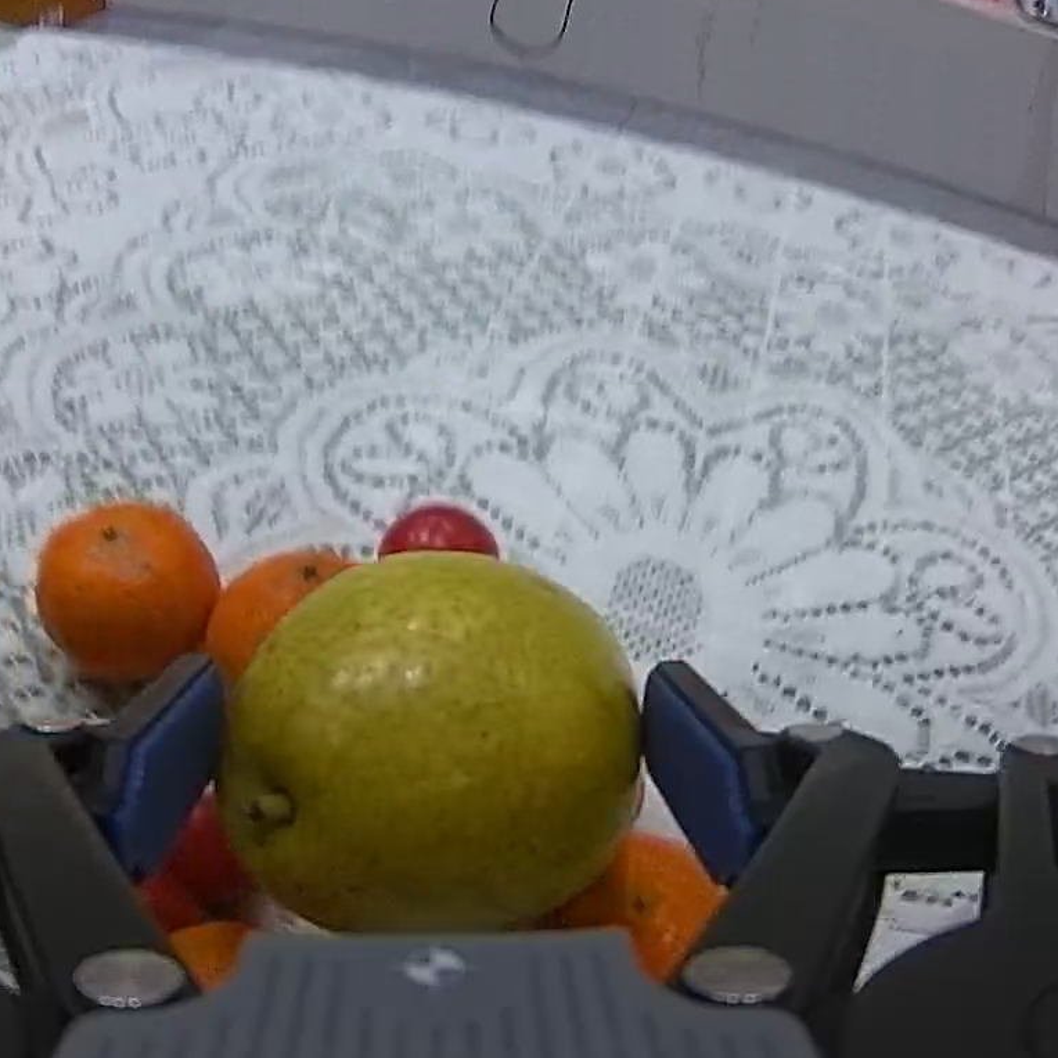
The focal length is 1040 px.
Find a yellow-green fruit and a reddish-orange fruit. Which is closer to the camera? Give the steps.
Yellow-green fruit: pixel (432, 734), depth ≈ 11.4 cm
Reddish-orange fruit: pixel (655, 891), depth ≈ 15.8 cm
Comparison: 11.4 < 15.8
Answer: yellow-green fruit
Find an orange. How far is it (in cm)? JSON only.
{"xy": [123, 578], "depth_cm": 22.1}
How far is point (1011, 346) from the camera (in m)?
0.383
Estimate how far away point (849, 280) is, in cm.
41.1
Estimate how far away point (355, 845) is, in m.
0.113
